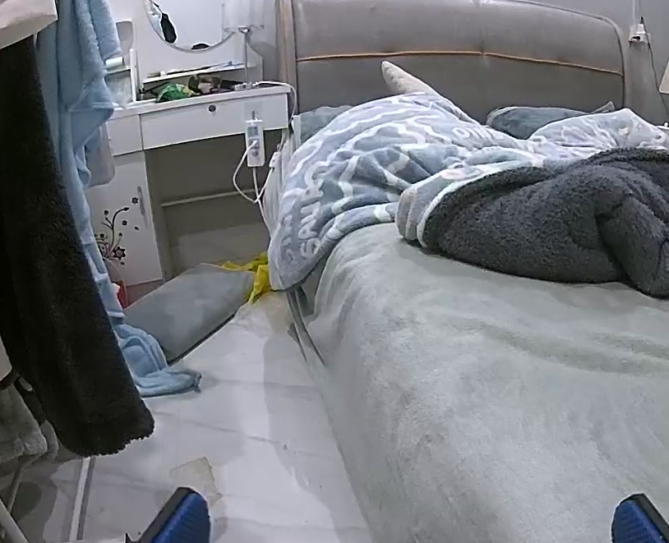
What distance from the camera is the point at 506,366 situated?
39.6 cm

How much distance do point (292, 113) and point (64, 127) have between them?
35.04 inches

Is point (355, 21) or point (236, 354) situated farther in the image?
point (355, 21)

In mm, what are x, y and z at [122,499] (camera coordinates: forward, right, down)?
(842, -425, 414)

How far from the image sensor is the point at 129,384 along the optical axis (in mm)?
565

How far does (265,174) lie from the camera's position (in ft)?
5.420

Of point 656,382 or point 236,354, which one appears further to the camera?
point 236,354

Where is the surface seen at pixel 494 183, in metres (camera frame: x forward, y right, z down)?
(0.599, 0.193, -0.113)

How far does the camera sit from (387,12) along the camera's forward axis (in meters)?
1.707

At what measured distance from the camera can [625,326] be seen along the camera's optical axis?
428 millimetres

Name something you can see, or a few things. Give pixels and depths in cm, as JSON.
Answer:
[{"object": "bed", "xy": [577, 401], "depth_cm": 33.1}]

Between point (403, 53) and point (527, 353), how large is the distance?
62.75 inches

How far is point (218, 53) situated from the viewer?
1.726 m

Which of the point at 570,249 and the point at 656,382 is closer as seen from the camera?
the point at 656,382

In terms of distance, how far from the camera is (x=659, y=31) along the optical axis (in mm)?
2037

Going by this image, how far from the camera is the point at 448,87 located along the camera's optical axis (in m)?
1.787

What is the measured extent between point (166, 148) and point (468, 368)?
5.152 ft

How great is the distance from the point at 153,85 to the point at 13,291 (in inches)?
56.79
